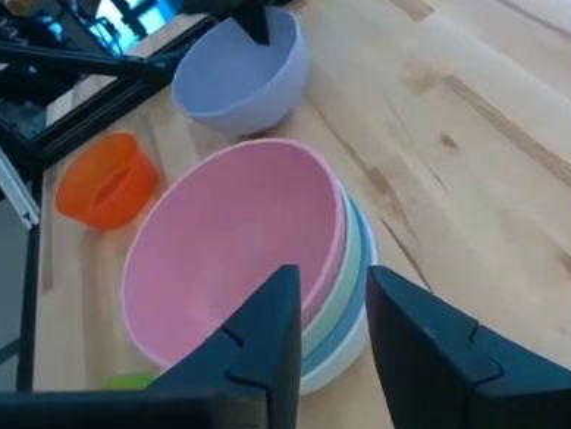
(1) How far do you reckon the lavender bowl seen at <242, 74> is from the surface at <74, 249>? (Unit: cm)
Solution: around 28.2 centimeters
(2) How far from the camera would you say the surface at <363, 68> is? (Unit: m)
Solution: around 0.506 meters
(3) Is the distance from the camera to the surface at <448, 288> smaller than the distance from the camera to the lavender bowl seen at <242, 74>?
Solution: yes
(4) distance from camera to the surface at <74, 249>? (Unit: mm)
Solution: around 563 millimeters
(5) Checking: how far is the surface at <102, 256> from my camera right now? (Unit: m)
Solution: around 0.530 meters
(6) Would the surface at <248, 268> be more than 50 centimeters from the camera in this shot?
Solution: no
